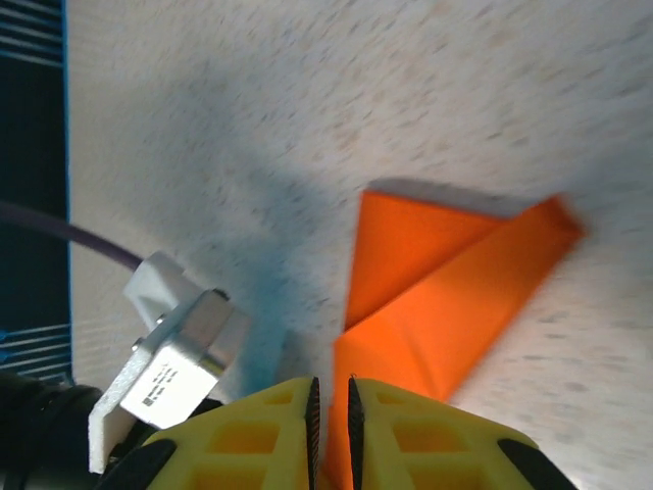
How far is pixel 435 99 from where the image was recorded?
142mm

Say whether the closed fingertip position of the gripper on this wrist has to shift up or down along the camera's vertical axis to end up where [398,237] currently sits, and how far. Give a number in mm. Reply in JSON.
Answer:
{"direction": "up", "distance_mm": 39}

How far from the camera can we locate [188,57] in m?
0.283

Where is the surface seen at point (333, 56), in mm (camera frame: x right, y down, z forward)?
(2, -86, 178)

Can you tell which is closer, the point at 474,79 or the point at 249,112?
the point at 474,79

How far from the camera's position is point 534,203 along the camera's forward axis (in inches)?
4.71

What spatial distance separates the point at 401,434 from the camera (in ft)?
0.228

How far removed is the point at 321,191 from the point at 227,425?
0.133 metres

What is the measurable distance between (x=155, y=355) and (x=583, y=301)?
0.134 meters

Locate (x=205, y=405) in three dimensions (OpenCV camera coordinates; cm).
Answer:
(-5.7, 7.3, 18.6)

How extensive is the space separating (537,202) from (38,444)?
21.3cm

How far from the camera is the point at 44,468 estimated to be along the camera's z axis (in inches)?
6.41

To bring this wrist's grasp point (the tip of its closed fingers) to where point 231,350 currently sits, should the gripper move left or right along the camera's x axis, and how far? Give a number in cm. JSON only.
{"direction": "left", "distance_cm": 3.7}

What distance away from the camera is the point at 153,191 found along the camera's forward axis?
0.345 m

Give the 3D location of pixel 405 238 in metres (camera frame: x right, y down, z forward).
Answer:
(0.029, -0.004, 0.152)

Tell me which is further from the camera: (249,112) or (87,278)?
(87,278)

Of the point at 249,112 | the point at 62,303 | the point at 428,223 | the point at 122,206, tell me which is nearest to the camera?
the point at 428,223

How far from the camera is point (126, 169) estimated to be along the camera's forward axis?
1.298ft

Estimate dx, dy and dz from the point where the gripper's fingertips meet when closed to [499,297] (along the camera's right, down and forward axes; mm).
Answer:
(53, -19, 32)

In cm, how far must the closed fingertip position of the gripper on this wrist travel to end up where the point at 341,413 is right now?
9.9

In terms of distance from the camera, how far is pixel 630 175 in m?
0.102

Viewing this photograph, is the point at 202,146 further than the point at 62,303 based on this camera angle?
No

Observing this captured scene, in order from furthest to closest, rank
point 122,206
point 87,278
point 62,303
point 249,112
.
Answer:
point 62,303, point 87,278, point 122,206, point 249,112

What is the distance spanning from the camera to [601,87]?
106 millimetres

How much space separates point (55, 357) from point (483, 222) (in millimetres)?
808
